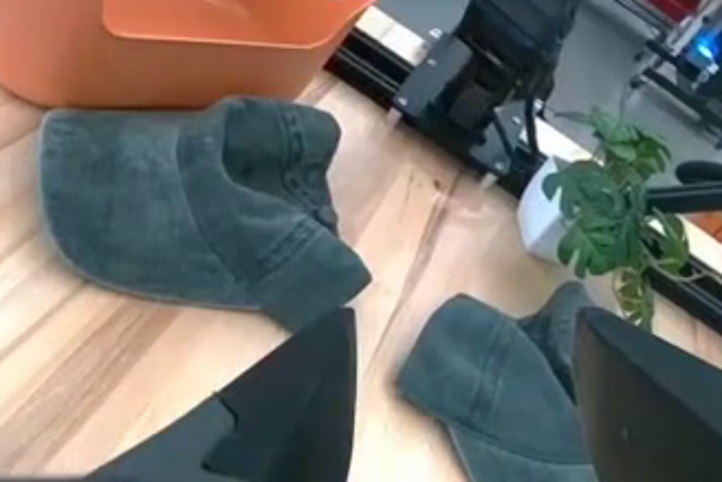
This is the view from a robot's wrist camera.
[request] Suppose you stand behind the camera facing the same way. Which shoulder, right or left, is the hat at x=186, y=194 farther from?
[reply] right
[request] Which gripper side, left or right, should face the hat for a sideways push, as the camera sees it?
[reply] left
